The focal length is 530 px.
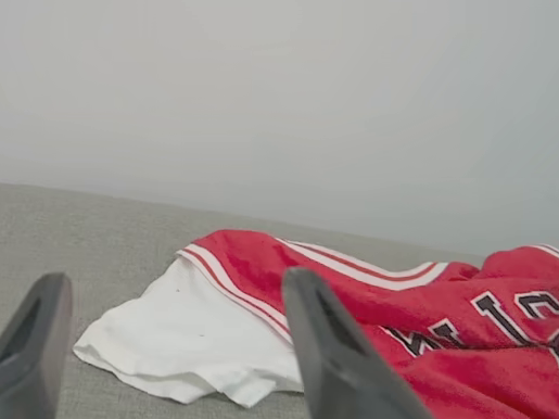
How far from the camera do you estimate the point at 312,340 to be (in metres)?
0.085

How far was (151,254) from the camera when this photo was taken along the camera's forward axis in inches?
16.55

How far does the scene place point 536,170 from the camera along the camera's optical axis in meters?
0.702

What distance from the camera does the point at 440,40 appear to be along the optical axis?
0.606 metres

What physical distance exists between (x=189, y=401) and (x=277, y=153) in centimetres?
38.7

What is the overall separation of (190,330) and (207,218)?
0.576ft

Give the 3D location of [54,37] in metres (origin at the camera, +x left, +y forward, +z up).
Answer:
(0.238, 0.534, 0.185)

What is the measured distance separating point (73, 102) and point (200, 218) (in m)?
0.219

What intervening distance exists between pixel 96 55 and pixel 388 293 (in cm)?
38.8

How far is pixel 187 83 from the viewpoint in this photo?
1.900 feet

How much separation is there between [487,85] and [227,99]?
0.290 m

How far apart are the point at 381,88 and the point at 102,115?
0.313 m

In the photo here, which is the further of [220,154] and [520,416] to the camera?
[220,154]

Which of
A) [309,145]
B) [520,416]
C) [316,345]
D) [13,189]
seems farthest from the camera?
[309,145]

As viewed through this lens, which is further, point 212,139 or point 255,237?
point 212,139

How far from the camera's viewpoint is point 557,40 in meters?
0.630

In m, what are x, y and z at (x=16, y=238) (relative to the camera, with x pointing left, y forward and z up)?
(0.216, 0.411, -0.024)

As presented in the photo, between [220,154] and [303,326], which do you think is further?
[220,154]

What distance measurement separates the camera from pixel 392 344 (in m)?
0.365

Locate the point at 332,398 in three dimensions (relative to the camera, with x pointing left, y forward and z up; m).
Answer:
(-0.007, 0.079, -0.027)

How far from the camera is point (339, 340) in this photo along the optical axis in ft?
0.279

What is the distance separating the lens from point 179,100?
0.587 meters

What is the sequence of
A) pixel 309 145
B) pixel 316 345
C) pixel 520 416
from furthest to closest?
pixel 309 145 → pixel 520 416 → pixel 316 345
